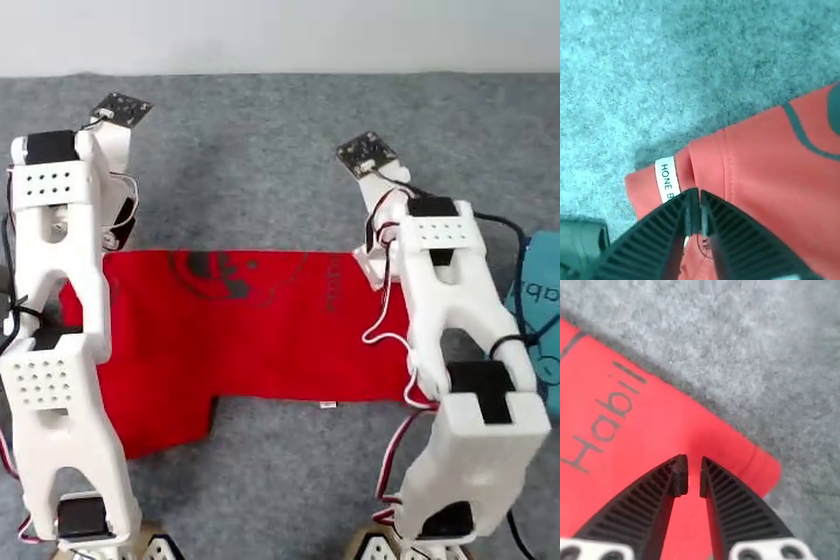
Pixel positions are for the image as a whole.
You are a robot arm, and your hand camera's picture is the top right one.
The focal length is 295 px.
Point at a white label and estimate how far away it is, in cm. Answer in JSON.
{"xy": [667, 180], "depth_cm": 15.0}
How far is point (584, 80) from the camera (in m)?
0.157
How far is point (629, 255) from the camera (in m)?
0.089
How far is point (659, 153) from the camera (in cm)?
16.9
